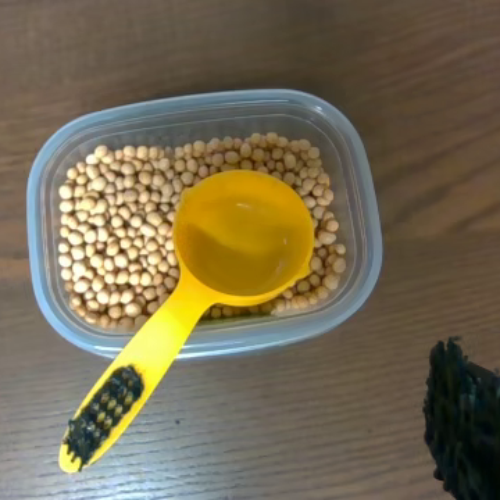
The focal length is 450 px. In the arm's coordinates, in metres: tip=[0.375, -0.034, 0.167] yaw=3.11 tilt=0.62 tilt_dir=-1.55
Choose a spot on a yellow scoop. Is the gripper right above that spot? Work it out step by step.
Yellow scoop: at (243, 227)
Spot straight below the gripper: (197, 364)
Offset right in the picture ≈ 0.023 m
Offset up in the picture ≈ 0.068 m
Picture right, in the arm's axes = (cos(yaw), sin(yaw)) = (cos(3.11), sin(3.11)) = (-1.000, 0.032)
Picture up, in the arm's axes = (-sin(yaw), cos(yaw)) = (-0.032, -1.000)
Move = offset right × picture right + offset up × picture up = 0.023 × (-1.000, 0.032) + 0.068 × (-0.032, -1.000) = (-0.025, -0.067) m
Goal = tip + move = (0.375, -0.034) + (-0.025, -0.067) = (0.350, -0.101) m
Distance to move = √((-0.025)² + (-0.067)²) = 0.072 m
Lined up (within 0.02 m)? 0.072 ≥ 0.02, so no
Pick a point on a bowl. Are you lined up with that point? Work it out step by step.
Bowl: at (167, 122)
Spot straight below the gripper: (197, 364)
Offset right in the picture ≈ -0.014 m
Offset up in the picture ≈ 0.119 m
Picture right, in the arm's axes = (cos(yaw), sin(yaw)) = (cos(3.11), sin(3.11)) = (-1.000, 0.032)
Picture up, in the arm's axes = (-sin(yaw), cos(yaw)) = (-0.032, -1.000)
Move = offset right × picture right + offset up × picture up = -0.014 × (-1.000, 0.032) + 0.119 × (-0.032, -1.000) = (0.010, -0.119) m
Goal = tip + move = (0.375, -0.034) + (0.010, -0.119) = (0.385, -0.153) m
Distance to move = √(0.010² + (-0.119)²) = 0.119 m
Lined up (within 0.02 m)? 0.119 ≥ 0.02, so no
